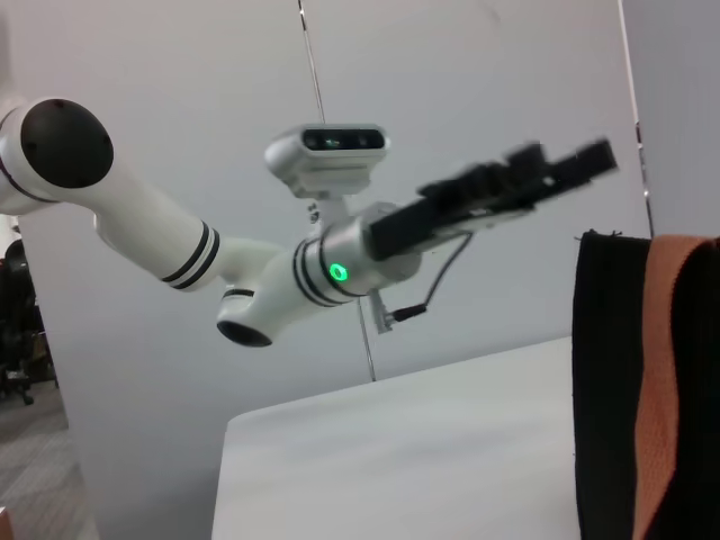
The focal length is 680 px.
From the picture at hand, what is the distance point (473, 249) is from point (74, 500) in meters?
2.350

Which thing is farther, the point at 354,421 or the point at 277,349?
the point at 277,349

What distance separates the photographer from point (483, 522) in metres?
0.471

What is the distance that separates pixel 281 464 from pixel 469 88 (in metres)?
0.513

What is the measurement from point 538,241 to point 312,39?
1.264 feet

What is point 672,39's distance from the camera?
80.8cm

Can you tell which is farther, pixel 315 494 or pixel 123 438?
pixel 123 438

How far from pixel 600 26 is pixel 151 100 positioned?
1.865ft

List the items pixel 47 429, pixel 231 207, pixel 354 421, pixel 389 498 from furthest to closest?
1. pixel 47 429
2. pixel 231 207
3. pixel 354 421
4. pixel 389 498

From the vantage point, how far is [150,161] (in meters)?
0.829

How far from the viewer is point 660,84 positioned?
2.762 feet

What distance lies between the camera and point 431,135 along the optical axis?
34.10 inches

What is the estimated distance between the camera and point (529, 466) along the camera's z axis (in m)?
0.544

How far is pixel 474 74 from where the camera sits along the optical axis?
86.5 centimetres

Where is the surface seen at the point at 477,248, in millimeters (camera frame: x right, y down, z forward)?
(143, -31, 889)

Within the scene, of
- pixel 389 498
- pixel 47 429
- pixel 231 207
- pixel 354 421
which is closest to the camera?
pixel 389 498

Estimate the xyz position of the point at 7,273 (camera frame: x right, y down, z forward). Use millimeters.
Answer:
(-2286, 14, 4366)

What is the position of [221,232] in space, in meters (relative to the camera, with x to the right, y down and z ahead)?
(-0.182, -0.049, 0.848)

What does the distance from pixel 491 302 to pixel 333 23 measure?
40.5cm

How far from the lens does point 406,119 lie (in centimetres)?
86.0

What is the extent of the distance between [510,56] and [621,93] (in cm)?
15.5

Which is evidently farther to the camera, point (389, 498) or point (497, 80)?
point (497, 80)

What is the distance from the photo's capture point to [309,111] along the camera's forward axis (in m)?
0.844
